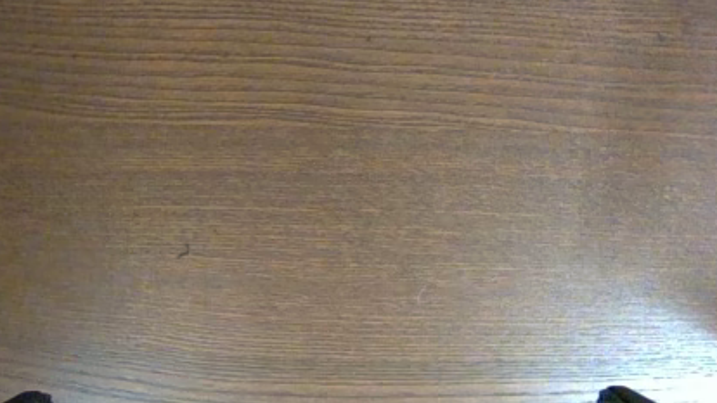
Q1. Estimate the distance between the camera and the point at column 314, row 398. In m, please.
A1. The point at column 314, row 398 sits about 0.314 metres away.

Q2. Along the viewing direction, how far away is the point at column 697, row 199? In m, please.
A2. Estimated at 0.312 metres.

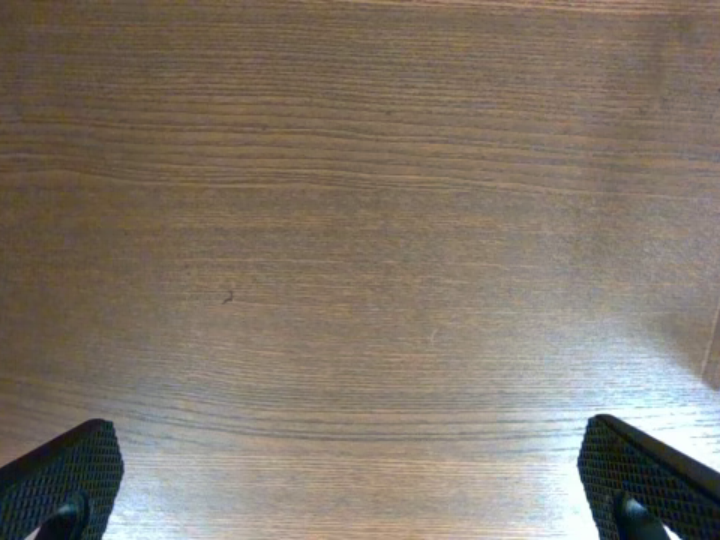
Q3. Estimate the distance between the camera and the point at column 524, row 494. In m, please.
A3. The point at column 524, row 494 sits about 0.328 metres away.

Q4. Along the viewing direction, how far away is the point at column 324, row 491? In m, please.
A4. Estimated at 0.325 metres.

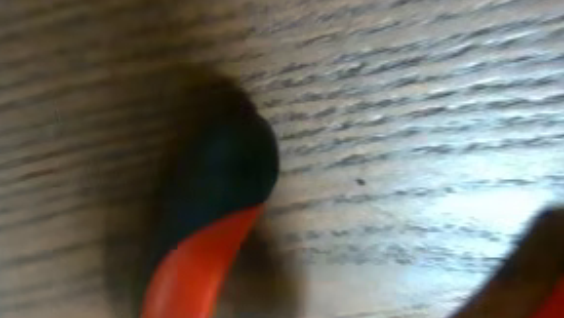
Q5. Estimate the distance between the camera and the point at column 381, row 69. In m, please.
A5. The point at column 381, row 69 sits about 0.086 metres away.

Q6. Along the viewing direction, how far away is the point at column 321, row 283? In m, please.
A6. Estimated at 0.102 metres.

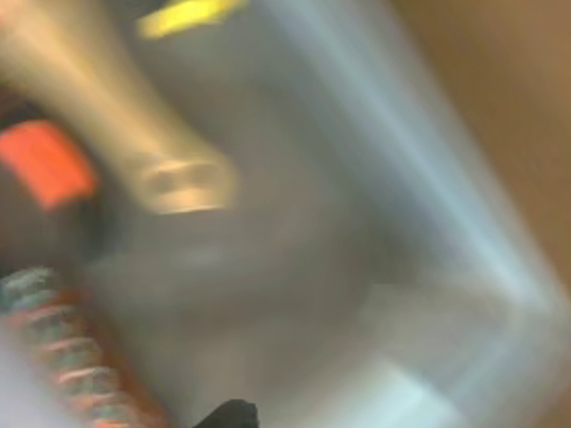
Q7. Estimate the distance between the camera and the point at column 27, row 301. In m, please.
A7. The point at column 27, row 301 sits about 0.317 metres away.

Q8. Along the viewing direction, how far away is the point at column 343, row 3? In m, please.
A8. Estimated at 0.330 metres.

